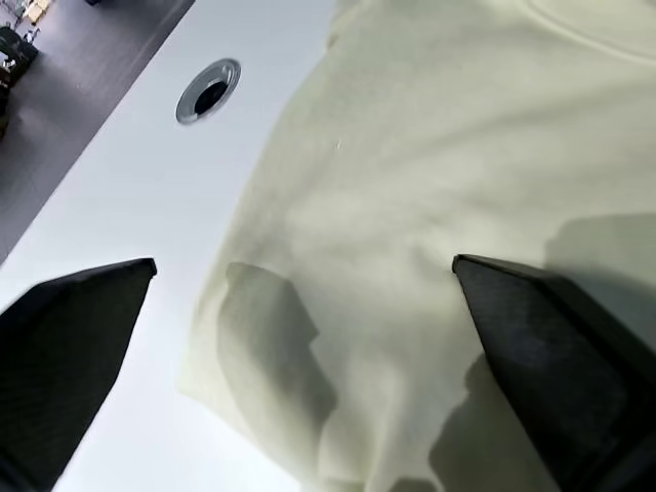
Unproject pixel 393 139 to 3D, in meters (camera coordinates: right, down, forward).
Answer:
(0.028, -0.051, 0.131)

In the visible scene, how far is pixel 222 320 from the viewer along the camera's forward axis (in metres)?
0.130

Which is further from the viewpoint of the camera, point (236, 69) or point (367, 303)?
point (236, 69)

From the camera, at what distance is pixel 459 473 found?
78 mm

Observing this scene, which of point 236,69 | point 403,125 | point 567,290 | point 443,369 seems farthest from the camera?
point 236,69

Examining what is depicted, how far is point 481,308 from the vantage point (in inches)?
3.17

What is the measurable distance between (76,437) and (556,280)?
4.22 inches

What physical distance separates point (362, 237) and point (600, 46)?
0.354 ft

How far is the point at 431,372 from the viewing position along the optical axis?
8.9 centimetres

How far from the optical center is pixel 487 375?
84mm

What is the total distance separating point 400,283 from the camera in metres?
0.105

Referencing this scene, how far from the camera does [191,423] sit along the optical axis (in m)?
0.122

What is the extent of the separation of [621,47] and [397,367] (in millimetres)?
134

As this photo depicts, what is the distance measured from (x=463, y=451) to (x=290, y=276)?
0.079m

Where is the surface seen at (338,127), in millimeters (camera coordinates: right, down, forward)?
(5, -65, 151)

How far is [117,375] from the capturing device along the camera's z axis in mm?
82

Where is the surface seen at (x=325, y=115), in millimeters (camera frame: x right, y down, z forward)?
(-1, -75, 161)

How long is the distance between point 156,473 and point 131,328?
76 mm

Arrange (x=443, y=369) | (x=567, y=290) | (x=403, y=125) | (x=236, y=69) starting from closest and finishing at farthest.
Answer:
(x=567, y=290) < (x=443, y=369) < (x=403, y=125) < (x=236, y=69)

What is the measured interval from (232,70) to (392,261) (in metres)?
0.229

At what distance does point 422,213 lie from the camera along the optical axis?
111mm

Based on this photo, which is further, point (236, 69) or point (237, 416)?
point (236, 69)

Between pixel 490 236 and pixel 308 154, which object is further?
pixel 308 154
